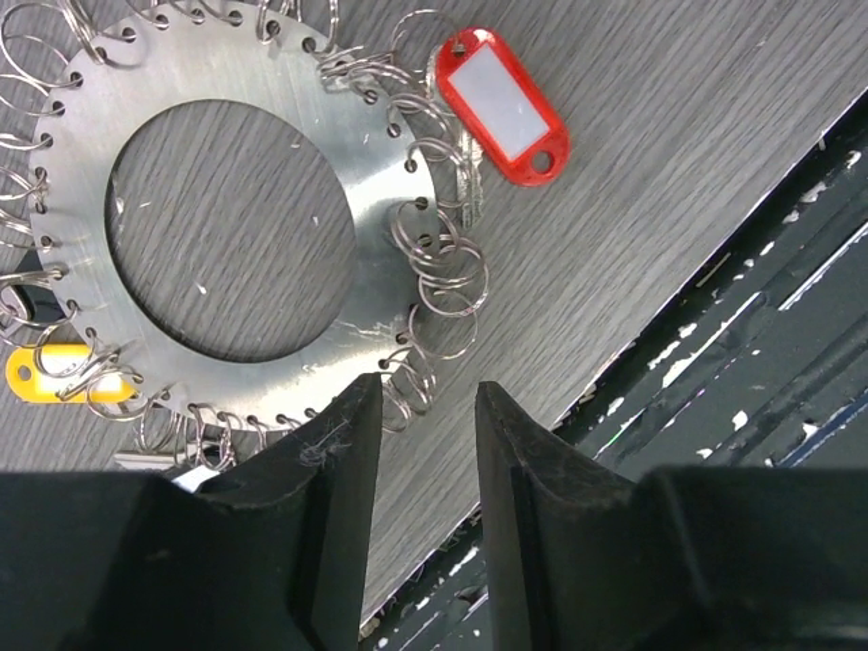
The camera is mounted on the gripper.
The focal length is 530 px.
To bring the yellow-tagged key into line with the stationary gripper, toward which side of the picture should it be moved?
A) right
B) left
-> A
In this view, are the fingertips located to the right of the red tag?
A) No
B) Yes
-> A
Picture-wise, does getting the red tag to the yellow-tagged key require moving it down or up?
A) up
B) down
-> B
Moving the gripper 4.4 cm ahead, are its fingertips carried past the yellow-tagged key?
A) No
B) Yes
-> B
